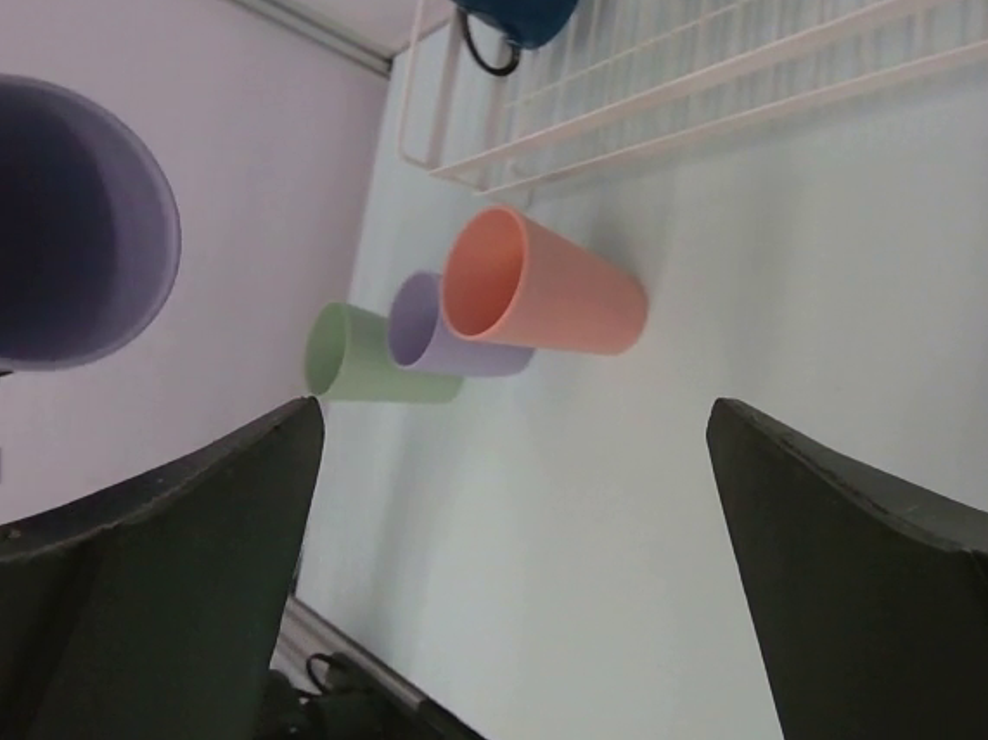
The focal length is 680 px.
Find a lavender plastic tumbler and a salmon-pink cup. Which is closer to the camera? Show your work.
Lavender plastic tumbler: pixel (440, 351), depth ≈ 49.6 cm
Salmon-pink cup: pixel (521, 286), depth ≈ 39.1 cm
Compare the depths: 39.1 < 49.6
Closer to the camera: salmon-pink cup
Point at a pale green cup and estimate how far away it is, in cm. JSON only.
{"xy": [348, 365], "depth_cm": 54.6}
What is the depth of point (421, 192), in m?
0.767
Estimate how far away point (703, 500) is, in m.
0.414
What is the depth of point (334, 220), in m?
0.918
